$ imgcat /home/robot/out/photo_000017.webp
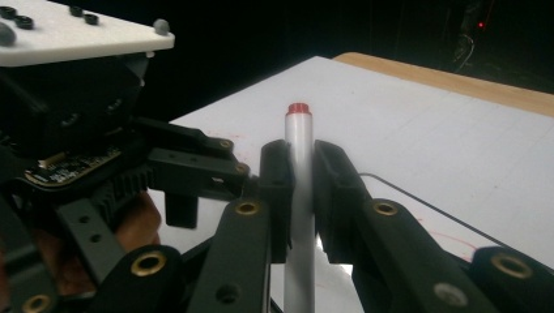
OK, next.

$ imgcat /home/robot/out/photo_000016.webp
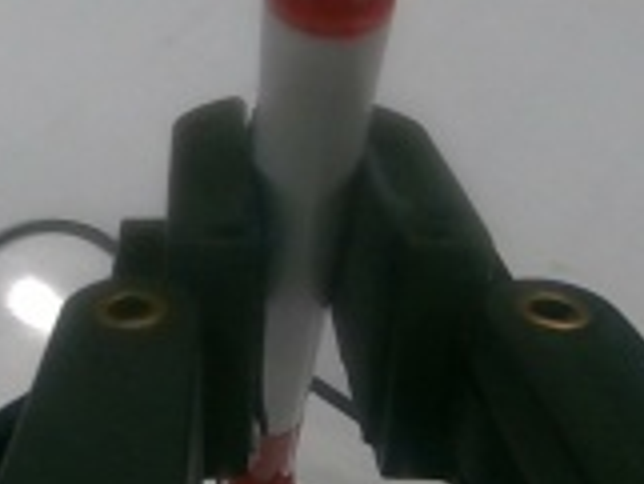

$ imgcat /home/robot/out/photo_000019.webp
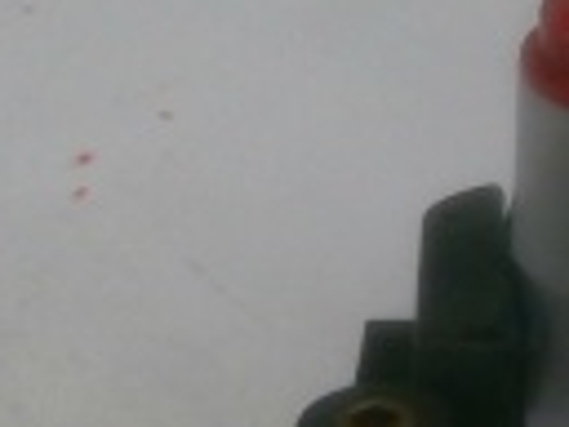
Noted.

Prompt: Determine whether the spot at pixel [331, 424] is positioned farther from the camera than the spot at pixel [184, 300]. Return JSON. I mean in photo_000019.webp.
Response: {"answer": false}

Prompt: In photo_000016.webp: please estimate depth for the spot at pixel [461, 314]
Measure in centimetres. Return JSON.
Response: {"answer_cm": 7.9}

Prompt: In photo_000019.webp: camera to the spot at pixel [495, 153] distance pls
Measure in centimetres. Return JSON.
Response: {"answer_cm": 23.7}

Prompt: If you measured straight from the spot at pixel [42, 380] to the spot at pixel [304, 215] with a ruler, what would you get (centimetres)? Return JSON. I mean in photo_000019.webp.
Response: {"answer_cm": 6.7}

